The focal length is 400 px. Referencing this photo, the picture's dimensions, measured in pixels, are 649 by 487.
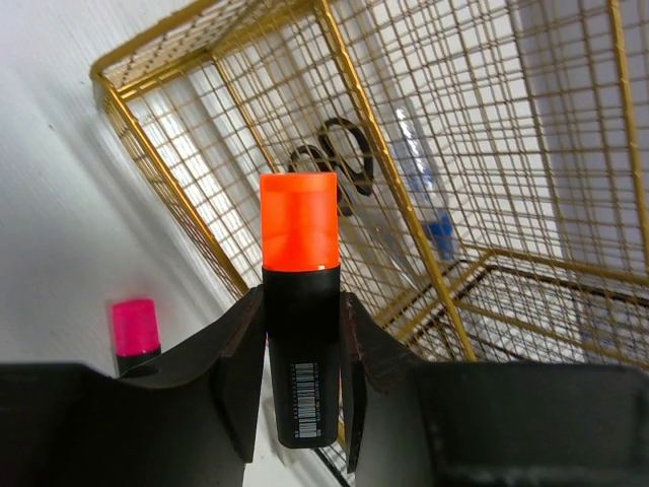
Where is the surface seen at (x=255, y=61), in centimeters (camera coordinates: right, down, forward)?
(-4.3, -12.9, 27.6)

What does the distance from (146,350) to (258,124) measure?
0.562ft

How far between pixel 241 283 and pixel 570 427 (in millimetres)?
160

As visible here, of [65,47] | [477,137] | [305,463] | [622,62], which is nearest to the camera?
[622,62]

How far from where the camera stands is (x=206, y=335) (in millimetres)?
94

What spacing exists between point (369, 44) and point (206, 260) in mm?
212

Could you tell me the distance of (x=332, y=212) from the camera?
13.4 centimetres

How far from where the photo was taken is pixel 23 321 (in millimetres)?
239

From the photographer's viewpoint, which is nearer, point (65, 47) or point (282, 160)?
point (65, 47)

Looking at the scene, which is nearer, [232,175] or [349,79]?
[349,79]

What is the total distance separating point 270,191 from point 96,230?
17.4 cm

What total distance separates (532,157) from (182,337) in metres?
0.402

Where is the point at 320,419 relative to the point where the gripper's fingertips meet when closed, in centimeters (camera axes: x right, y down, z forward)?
(0.7, 4.9, 0.1)

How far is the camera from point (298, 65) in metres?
0.291

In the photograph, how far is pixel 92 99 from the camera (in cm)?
23.6

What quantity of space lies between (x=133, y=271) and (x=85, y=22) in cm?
15.1

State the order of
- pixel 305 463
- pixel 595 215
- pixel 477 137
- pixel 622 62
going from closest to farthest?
pixel 622 62
pixel 305 463
pixel 477 137
pixel 595 215

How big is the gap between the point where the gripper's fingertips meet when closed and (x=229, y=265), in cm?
4.4

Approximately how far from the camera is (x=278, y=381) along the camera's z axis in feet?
0.483

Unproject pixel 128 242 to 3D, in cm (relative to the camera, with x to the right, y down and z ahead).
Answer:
(-12.3, -0.3, 25.9)

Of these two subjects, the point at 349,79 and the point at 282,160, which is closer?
the point at 349,79

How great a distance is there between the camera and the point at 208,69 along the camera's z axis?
262 millimetres

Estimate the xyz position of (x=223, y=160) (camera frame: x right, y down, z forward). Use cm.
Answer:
(-6.5, -6.0, 27.8)

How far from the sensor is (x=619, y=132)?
0.397m

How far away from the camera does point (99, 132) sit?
0.241m

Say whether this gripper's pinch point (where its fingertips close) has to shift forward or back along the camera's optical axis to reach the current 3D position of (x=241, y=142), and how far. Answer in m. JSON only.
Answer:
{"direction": "forward", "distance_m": 0.131}

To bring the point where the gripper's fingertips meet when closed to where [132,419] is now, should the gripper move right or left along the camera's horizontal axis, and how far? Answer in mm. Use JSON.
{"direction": "left", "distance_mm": 17}
